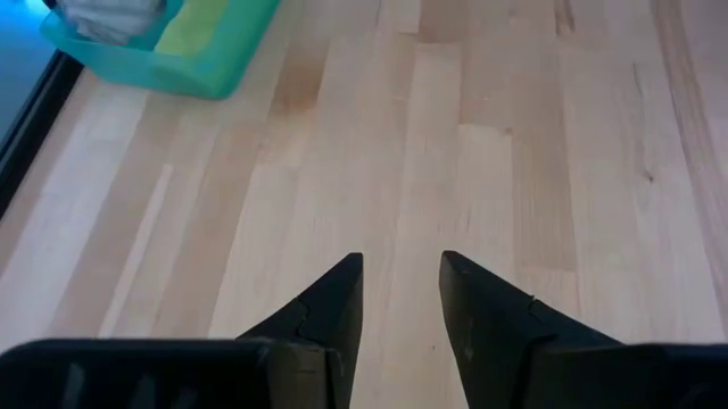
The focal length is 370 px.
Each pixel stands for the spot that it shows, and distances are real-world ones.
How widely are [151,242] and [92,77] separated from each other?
245 millimetres

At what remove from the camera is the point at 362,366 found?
27.7cm

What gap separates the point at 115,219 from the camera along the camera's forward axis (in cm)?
35.1

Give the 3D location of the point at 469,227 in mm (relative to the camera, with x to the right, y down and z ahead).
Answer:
(86, 17, 312)

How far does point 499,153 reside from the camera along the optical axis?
0.337m

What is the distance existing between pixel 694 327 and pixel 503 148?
0.641ft

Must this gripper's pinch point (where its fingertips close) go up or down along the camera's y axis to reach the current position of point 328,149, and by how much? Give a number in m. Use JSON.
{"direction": "up", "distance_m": 0.076}

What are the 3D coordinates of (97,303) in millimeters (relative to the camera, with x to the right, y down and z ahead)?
(-236, 84, 319)

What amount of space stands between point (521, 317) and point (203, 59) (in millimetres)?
369

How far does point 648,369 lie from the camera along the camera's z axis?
3.7 cm

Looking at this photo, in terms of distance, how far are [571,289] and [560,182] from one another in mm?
93

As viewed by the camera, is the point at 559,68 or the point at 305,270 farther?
the point at 559,68

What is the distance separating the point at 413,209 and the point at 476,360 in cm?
24.7

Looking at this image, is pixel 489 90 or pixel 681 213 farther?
pixel 489 90

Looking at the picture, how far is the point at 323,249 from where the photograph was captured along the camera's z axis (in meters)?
0.317

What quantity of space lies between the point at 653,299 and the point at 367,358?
220 millimetres

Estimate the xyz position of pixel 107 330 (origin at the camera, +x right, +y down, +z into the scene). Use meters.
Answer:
(-0.220, 0.103, 0.309)

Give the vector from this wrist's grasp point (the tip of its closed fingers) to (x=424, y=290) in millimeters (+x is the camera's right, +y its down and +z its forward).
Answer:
(36, 47, 185)

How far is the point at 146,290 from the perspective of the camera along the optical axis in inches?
12.58

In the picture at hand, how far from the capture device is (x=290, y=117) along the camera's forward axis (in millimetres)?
378

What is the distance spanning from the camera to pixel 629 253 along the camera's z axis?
28.9cm

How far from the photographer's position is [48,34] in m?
0.361

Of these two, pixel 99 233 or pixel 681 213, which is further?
pixel 99 233

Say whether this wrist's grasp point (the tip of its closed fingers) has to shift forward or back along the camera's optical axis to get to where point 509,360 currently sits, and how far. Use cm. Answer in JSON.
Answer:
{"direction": "back", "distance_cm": 4.5}

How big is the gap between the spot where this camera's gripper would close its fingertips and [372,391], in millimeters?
198
